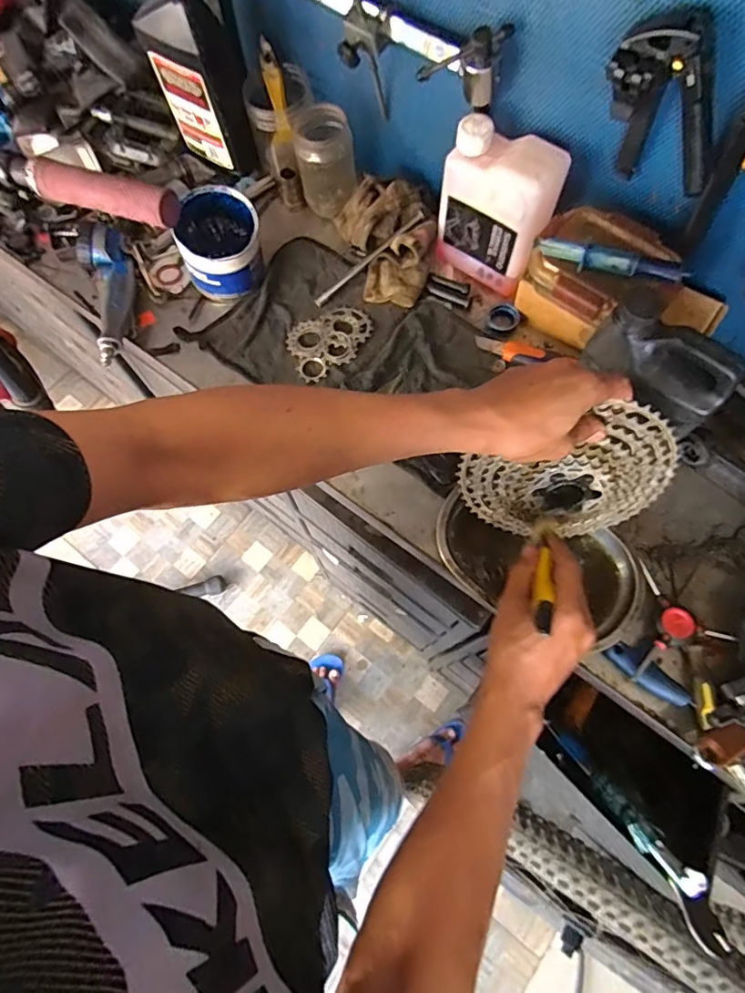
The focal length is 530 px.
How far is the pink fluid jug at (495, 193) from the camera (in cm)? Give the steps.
Opposite edges: (538, 136), (476, 282)
True size across the view ≈ 18.9 cm
Size in pixels = √((538 - 476)² + (282 - 136)²) = 159 px
Depth = focal length × true size / size in pixels = 530 × 18.9 / 159 = 63.0 cm
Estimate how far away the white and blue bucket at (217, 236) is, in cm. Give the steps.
Opposite edges: (217, 184), (217, 302)
True size across the view ≈ 15.0 cm
Size in pixels = 302 - 184 = 118 px
Depth = focal length × true size / size in pixels = 530 × 15.0 / 118 = 67.4 cm
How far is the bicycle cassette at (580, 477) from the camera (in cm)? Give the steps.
Opposite edges: (473, 514), (677, 439)
True size across the view ≈ 21.1 cm
Size in pixels = √((677 - 473)² + (514 - 439)²) = 217 px
Depth = focal length × true size / size in pixels = 530 × 21.1 / 217 = 51.5 cm
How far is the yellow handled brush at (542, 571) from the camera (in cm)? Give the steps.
Opposite edges: (543, 523), (543, 633)
True size across the view ≈ 9.9 cm
Size in pixels = 633 - 523 = 110 px
Depth = focal length × true size / size in pixels = 530 × 9.9 / 110 = 47.7 cm
